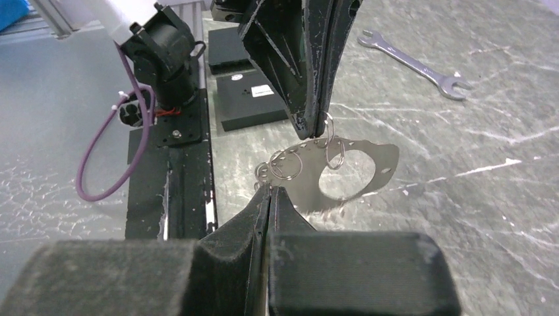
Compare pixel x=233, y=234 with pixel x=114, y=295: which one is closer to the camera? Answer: Pixel x=114, y=295.
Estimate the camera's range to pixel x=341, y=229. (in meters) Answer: 0.363 metres.
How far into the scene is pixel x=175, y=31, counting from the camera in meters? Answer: 0.380 metres.
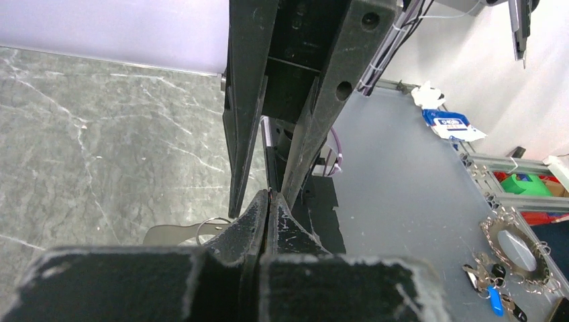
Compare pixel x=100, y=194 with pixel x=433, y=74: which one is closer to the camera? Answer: Pixel x=100, y=194.
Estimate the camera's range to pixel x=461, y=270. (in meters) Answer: 0.512 metres.
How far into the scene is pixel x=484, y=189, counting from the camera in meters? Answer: 0.676 metres.
